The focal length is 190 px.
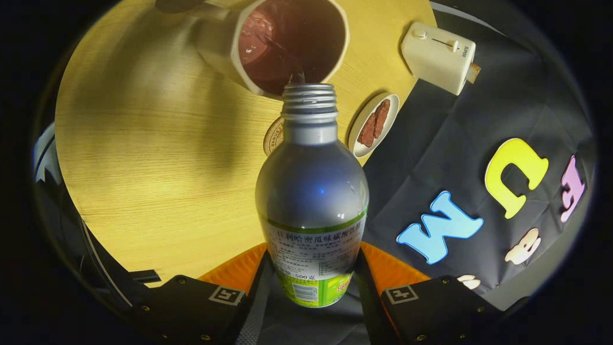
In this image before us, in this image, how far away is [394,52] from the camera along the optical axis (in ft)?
1.037

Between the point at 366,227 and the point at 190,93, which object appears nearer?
the point at 190,93

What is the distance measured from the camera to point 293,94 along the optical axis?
0.262ft

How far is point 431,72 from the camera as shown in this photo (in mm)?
323

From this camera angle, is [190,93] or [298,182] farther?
[190,93]

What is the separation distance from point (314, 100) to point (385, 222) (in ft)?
2.581

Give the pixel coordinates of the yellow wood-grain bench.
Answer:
[142,142]

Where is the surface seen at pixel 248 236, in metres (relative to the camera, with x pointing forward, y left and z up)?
(0.466, 0.155, -0.194)

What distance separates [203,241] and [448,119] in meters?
0.857

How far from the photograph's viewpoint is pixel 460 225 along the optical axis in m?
0.552

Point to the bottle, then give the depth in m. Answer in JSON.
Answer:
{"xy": [312, 195], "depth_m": 0.081}

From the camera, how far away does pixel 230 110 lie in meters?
0.222

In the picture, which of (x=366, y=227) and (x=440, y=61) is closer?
(x=440, y=61)

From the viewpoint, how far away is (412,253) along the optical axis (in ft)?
2.243

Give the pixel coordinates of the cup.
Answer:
(288,37)

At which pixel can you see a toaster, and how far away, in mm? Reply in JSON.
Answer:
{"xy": [440, 57], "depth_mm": 241}

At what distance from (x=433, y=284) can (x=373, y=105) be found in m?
0.383

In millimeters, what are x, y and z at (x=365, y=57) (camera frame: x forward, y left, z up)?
(287, -108, 248)

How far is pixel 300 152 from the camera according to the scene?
86mm

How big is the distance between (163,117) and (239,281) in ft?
0.678

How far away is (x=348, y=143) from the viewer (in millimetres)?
427

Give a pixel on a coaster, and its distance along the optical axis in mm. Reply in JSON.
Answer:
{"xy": [273, 137], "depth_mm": 296}
